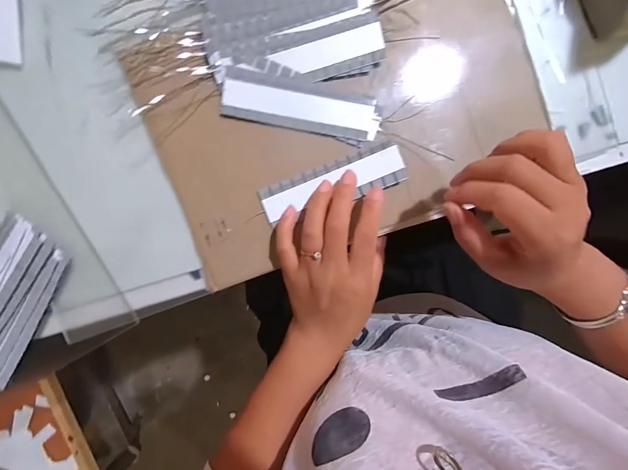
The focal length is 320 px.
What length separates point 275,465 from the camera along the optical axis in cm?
28.1

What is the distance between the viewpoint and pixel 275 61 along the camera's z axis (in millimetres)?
275

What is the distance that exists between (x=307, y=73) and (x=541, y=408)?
300mm

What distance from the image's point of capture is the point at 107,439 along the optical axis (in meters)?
1.030

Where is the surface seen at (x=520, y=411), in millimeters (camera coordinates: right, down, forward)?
(133, 114, 208)

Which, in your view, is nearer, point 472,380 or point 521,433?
point 521,433

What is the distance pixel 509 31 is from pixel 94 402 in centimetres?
131.8

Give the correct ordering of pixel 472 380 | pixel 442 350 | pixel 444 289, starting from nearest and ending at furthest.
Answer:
1. pixel 472 380
2. pixel 442 350
3. pixel 444 289

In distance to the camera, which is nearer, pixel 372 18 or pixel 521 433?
pixel 521 433

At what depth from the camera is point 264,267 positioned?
0.963 ft

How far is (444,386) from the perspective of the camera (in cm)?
23.5

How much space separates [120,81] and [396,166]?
0.257 m

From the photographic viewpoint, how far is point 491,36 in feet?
0.930

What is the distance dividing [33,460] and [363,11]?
39.21 inches

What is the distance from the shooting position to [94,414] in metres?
1.004

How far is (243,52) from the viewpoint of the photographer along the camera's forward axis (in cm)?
27.2

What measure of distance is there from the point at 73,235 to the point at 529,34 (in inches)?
17.24

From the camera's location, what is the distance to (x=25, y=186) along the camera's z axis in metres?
0.280

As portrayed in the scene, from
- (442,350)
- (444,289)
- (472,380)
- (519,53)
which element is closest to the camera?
(472,380)

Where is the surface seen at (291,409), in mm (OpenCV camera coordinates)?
(-21, 158, 292)

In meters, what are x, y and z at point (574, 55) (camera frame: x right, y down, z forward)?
(0.234, -0.161, 0.290)

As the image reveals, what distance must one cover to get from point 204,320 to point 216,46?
1007 mm
